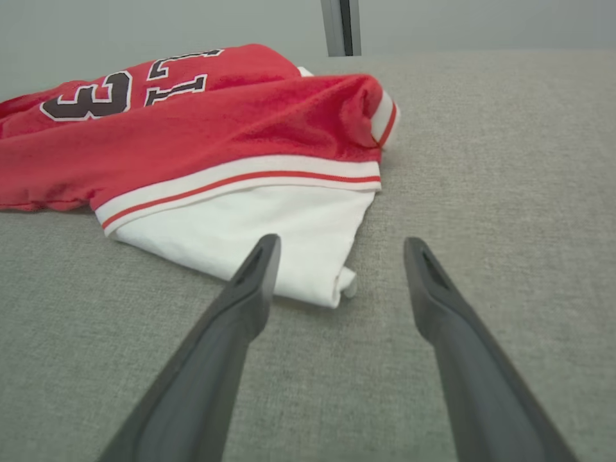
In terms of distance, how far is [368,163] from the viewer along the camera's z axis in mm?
171

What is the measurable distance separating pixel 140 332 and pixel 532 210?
19.4 cm

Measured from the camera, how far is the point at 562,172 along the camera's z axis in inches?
6.25

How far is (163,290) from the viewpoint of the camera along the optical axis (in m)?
0.160

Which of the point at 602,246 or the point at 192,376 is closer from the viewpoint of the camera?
the point at 192,376

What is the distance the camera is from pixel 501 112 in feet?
0.685

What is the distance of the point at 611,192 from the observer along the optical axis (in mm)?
144

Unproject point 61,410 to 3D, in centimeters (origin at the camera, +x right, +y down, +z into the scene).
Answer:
(-9.9, 7.2, 13.5)

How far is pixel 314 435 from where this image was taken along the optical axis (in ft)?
0.349

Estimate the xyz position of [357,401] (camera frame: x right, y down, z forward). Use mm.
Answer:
(17, 60, 110)

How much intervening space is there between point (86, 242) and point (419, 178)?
0.194 metres

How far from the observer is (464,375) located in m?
0.062

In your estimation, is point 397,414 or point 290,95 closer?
point 397,414

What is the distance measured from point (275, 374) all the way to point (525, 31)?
2.367 feet

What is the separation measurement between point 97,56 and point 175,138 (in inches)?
31.66

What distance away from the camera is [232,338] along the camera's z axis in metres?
0.071

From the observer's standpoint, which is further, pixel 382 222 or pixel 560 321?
pixel 382 222

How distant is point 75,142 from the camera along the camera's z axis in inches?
8.10

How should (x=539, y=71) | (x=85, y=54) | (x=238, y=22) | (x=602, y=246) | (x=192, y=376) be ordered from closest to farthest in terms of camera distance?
(x=192, y=376)
(x=602, y=246)
(x=539, y=71)
(x=238, y=22)
(x=85, y=54)

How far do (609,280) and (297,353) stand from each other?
0.133m

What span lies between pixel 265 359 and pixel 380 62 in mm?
312

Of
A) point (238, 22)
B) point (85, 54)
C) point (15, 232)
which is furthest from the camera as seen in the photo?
point (85, 54)

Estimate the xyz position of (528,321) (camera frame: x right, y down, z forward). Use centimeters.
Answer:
(8.6, 3.6, 11.4)
